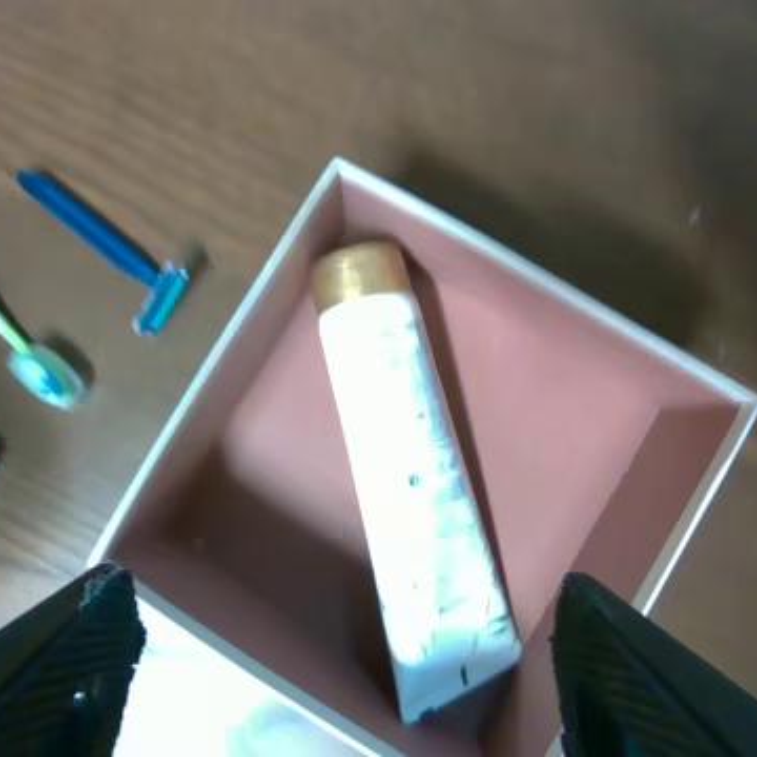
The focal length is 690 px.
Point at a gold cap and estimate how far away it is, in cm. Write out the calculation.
Pixel: (358, 272)
Edge pixels: (312, 284), (402, 262)
Size in pixels = sqrt((402 - 312)**2 + (284 - 262)**2) = 93 px
Physical size ~ 4.4 cm
Distance from the camera = focal length * physical size / size in pixels = 690 * 4.4 / 93 = 32.6 cm
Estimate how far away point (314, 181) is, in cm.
36.7
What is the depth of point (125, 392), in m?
0.363
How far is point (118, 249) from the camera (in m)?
0.362
